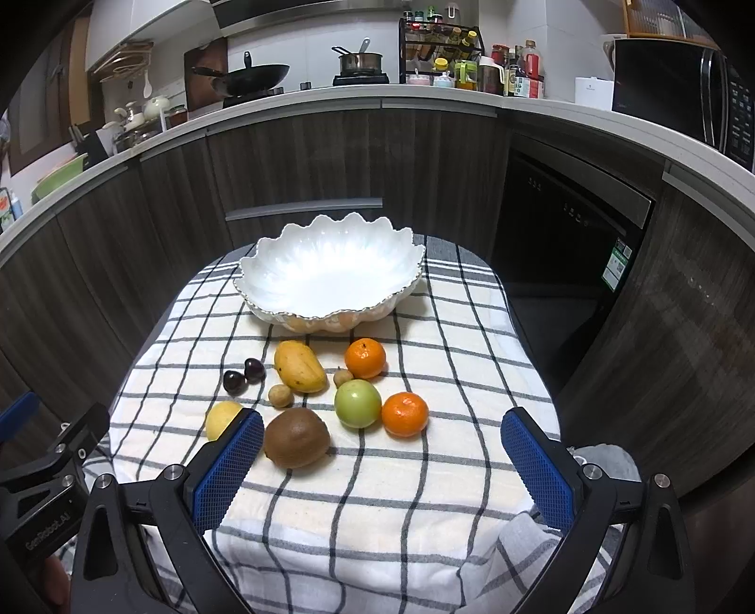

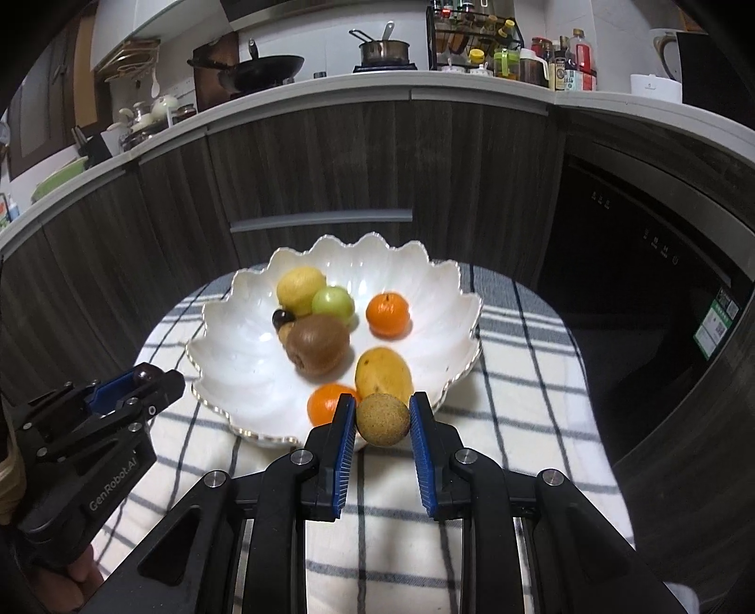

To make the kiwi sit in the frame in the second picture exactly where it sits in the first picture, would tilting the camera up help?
yes
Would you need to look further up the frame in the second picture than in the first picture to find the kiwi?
yes
